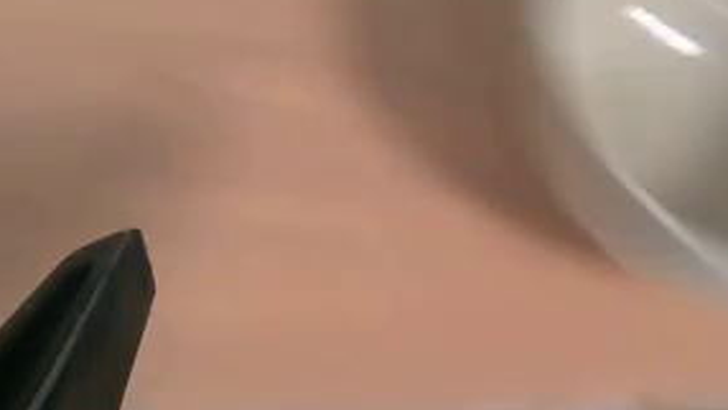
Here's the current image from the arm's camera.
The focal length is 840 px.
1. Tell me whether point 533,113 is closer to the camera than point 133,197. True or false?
false
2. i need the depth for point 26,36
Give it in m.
0.261 metres
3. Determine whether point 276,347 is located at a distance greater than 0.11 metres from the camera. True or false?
true
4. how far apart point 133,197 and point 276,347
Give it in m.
0.061 metres
